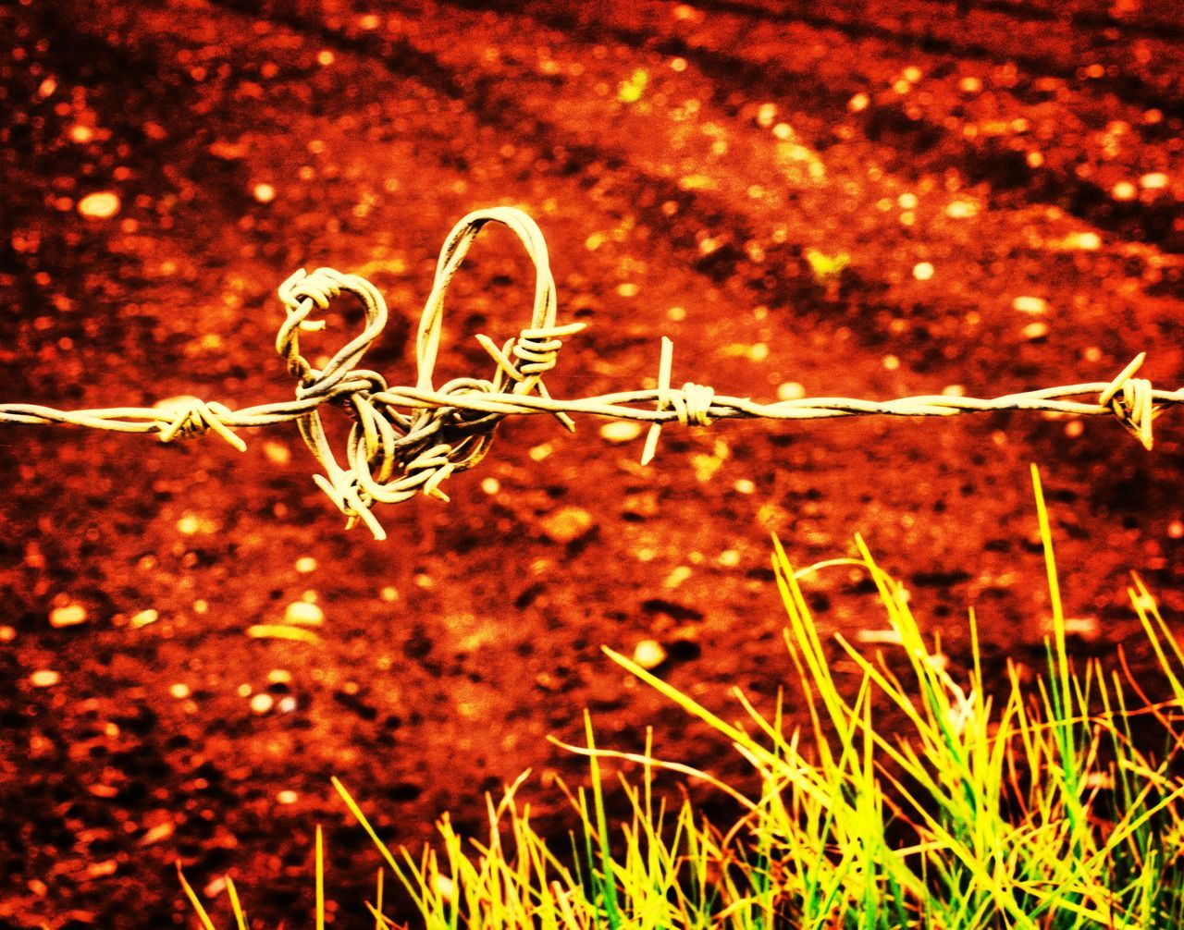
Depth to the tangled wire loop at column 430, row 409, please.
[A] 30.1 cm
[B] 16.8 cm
A

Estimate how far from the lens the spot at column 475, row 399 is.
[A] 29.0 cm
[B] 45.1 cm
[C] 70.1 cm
A

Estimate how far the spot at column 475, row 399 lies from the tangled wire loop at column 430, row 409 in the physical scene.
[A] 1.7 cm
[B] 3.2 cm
A

